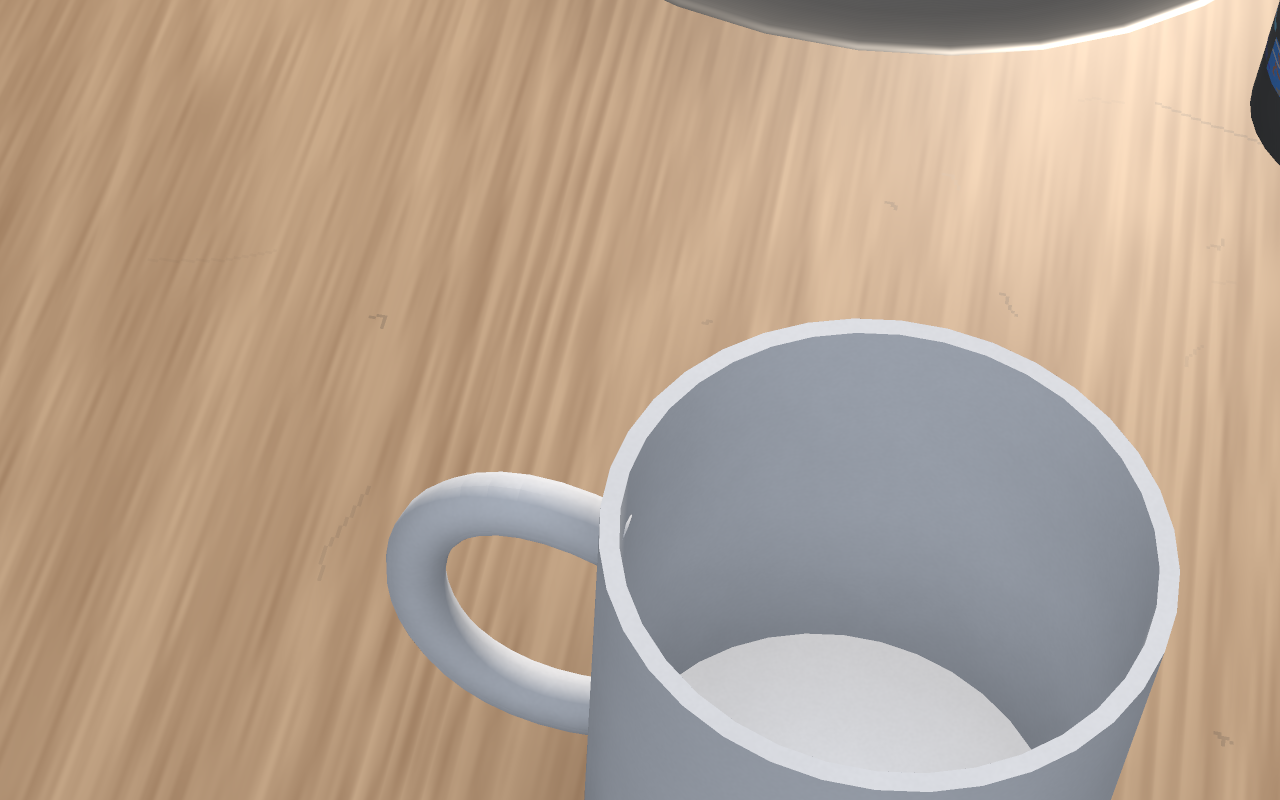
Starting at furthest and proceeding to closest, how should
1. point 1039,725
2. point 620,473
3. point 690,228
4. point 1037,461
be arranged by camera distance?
1. point 690,228
2. point 1039,725
3. point 1037,461
4. point 620,473

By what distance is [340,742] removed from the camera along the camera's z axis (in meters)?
0.460

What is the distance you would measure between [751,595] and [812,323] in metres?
0.070

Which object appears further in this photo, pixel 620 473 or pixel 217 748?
pixel 217 748

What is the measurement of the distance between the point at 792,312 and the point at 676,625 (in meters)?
0.098

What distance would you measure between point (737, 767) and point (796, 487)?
8.4 centimetres

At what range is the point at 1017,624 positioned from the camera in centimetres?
44.6

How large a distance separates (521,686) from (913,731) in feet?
0.241

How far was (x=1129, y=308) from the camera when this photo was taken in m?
0.533

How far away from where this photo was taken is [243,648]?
47.1cm

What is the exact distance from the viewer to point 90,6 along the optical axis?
57.6cm

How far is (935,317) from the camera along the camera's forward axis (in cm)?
52.9

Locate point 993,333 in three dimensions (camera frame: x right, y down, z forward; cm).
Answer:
(7.2, -1.4, 52.7)

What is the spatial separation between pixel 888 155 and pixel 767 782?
8.86 inches

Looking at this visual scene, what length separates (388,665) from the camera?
1.543ft

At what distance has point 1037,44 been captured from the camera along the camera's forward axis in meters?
0.551

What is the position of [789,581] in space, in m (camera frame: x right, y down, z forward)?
(0.027, 0.032, 0.460)

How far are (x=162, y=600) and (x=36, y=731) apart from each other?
0.034 metres

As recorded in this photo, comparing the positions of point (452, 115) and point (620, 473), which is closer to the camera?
point (620, 473)

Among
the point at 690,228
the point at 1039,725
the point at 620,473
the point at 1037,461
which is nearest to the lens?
the point at 620,473

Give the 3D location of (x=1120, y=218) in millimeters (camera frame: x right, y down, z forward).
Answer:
(102, -38, 549)

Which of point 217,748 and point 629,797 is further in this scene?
point 217,748

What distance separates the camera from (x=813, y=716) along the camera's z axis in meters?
0.463
